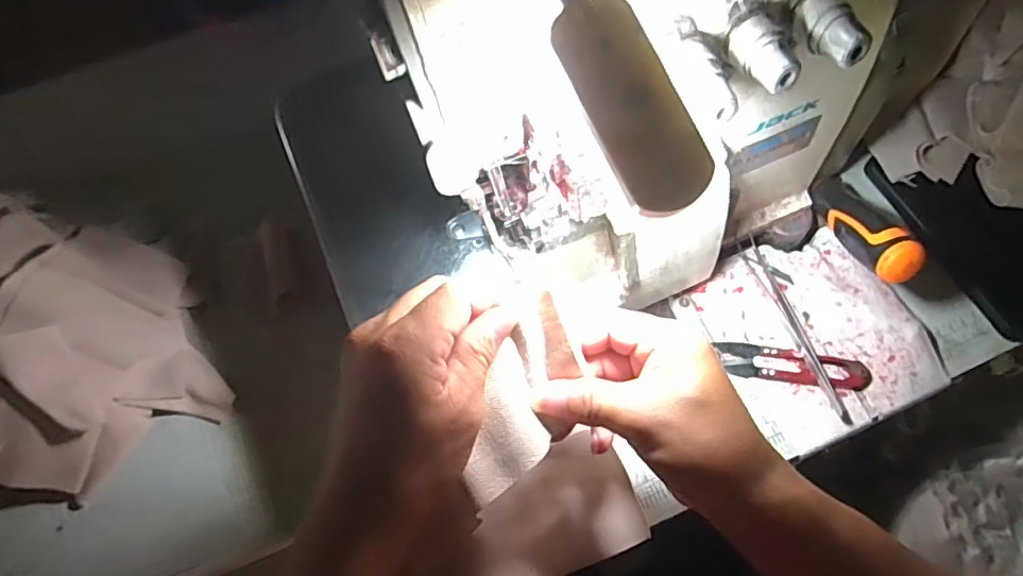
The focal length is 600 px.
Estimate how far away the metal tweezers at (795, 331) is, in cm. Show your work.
Edges: (749, 244), (851, 426)
Physical size across the line of sight ≈ 14.4 cm
Size in the image = √((851 - 749)² + (426 - 244)²) = 209 px
Distance = focal length · physical size / size in the image = 600 · 14.4 / 209 = 41.3 cm
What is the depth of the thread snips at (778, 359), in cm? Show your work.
Edges: (719, 357), (871, 377)
Physical size across the line of sight ≈ 10.5 cm
Size in the image = √((871 - 719)² + (377 - 357)²) = 153 px
Distance = focal length · physical size / size in the image = 600 · 10.5 / 153 = 41.2 cm
